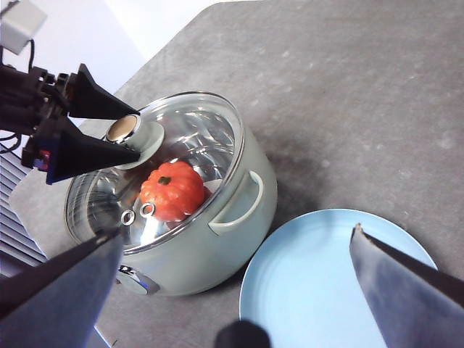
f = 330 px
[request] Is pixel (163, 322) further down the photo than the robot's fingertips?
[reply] yes
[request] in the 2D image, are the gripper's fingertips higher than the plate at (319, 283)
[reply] yes
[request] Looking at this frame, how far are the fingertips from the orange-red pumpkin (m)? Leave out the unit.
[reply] 0.273
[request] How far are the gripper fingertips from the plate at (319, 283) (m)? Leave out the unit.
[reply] 0.052
